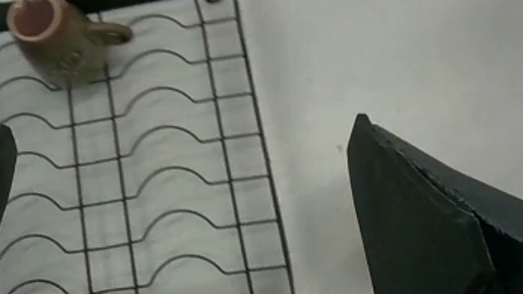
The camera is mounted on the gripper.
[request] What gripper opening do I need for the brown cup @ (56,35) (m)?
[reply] Approx. 0.065 metres
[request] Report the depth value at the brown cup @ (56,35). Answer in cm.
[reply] Approx. 44.3 centimetres
